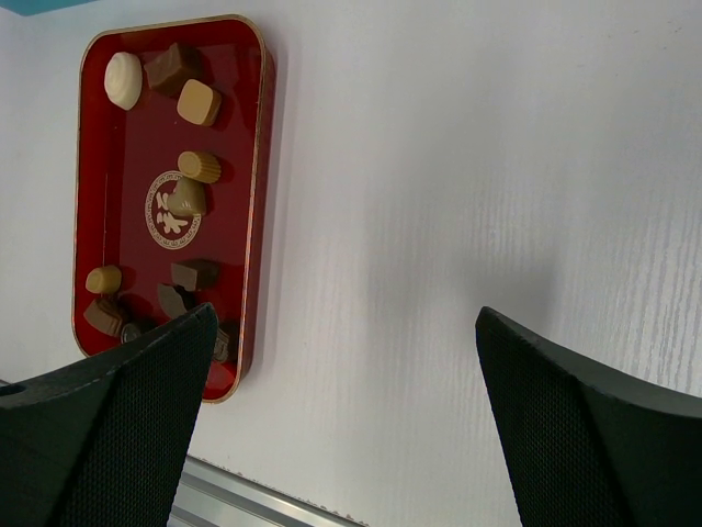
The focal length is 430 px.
How far should the jaws open to grab the dark chocolate at [195, 275]? Give it in m.
Answer: 0.029 m.
Hey, which is nearer the camera, the dark chocolate at [195, 275] or the red tray at [129, 148]?
Answer: The dark chocolate.
